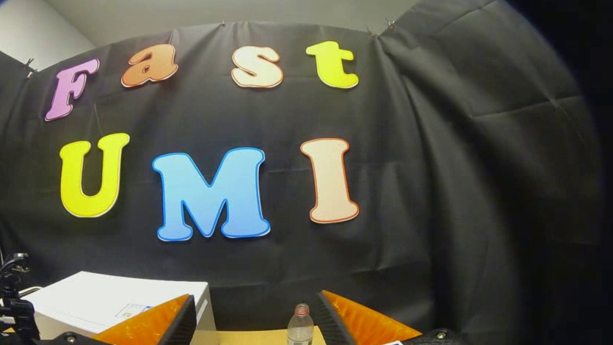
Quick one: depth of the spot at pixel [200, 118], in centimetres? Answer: The depth is 67.8 centimetres.
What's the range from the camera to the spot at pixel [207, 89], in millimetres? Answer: Roughly 699 millimetres from the viewpoint.
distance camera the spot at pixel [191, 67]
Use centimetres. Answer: Depth: 69.4 centimetres.
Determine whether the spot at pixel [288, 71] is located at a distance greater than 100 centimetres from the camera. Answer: no
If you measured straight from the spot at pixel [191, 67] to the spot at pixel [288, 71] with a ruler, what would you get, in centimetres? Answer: My estimate is 35.1 centimetres.
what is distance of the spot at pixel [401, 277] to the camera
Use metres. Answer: About 0.685 metres.
